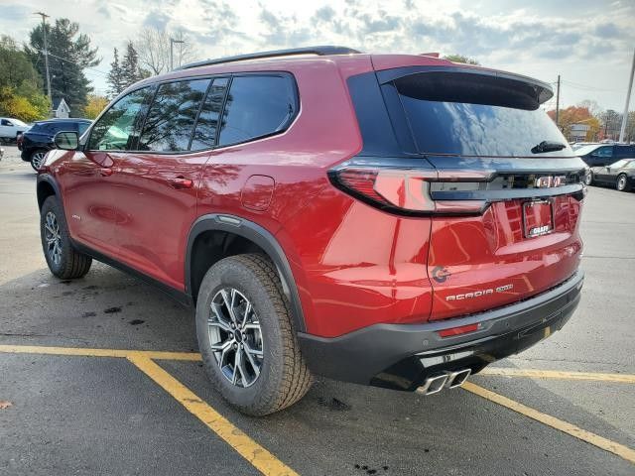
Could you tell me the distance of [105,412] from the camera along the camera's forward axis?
8.74 feet

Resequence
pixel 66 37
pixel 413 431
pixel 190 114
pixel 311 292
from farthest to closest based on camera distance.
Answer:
pixel 66 37 → pixel 190 114 → pixel 413 431 → pixel 311 292

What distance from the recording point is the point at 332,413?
108 inches

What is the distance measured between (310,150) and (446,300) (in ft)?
2.92

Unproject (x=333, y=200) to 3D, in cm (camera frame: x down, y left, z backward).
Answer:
(-16, -7, -208)

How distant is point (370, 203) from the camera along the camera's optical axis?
1.99 meters

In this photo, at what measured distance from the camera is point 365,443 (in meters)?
2.49

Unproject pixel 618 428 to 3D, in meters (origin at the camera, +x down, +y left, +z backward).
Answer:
(1.04, -1.64, -2.70)

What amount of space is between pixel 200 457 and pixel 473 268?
60.5 inches

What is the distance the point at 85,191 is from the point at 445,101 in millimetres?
3170

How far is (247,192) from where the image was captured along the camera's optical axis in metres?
2.47

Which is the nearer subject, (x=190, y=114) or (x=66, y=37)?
(x=190, y=114)

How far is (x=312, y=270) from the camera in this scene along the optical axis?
2.15 m

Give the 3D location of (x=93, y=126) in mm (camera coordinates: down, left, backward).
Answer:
(-957, 1919, -4238)

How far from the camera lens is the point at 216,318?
278 centimetres

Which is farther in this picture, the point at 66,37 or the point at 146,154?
the point at 66,37

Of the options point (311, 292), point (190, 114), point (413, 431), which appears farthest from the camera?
point (190, 114)

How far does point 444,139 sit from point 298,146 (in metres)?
0.66

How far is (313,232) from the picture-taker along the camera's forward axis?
2.14 m

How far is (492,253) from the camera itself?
2150mm

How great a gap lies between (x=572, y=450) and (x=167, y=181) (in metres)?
2.70

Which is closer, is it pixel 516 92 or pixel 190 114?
pixel 516 92

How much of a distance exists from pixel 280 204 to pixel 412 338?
2.76 feet
